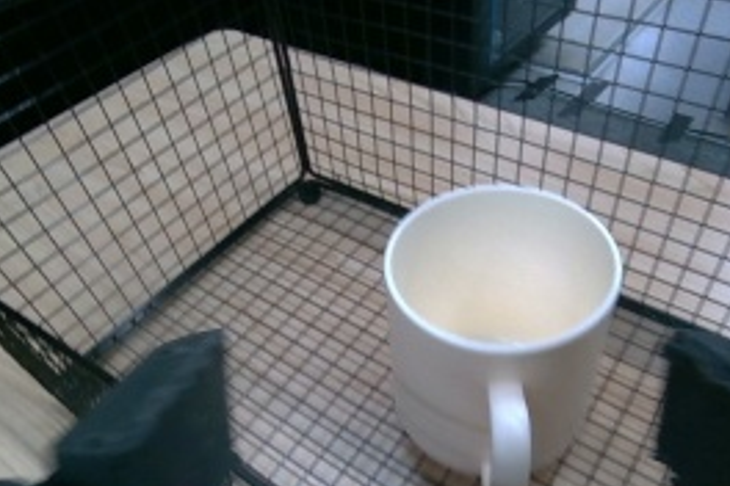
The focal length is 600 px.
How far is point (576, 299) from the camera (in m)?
0.26
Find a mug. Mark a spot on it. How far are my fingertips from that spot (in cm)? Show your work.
Where the fingertips would meet: pixel (441, 363), depth: about 11.2 cm
Mug: pixel (504, 269), depth: about 27.3 cm
Ahead = object depth - fingertip depth = 27.3 - 11.2 = 16.1 cm
Right of the fingertips: about 4.1 cm
Down from the fingertips: about -3.3 cm
Straight-line distance = sqrt(ahead^2 + right^2 + down^2) = sqrt(16.1^2 + 4.1^2 + (-3.3)^2) = 16.9 cm
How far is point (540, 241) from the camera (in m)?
0.26
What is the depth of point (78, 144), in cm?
46.6
